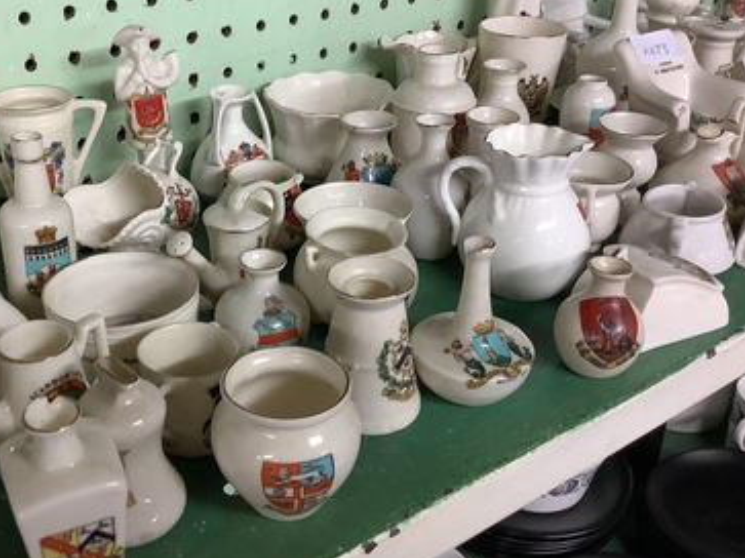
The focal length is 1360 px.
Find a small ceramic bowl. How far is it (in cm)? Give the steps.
Position in the image: (124, 296)
Opposite edges: (42, 300), (198, 292)
Size in the image = sqrt((198 - 42)**2 + (300 - 292)**2) = 156 px
Actual size ~ 6.5 cm
Depth = focal length * actual size / size in the image = 1360 * 6.5 / 156 = 56.7 cm
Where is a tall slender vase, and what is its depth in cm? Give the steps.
Position in the image: (473, 341)
Opposite edges: (471, 405), (475, 236)
Size in the image = sqrt((475 - 471)**2 + (405 - 236)**2) = 169 px
Actual size ~ 6.7 cm
Depth = focal length * actual size / size in the image = 1360 * 6.7 / 169 = 53.9 cm
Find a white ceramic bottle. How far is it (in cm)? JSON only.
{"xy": [68, 505], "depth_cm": 43.3}
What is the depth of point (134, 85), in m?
0.610
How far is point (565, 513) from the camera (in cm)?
68.5
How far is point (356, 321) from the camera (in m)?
0.516
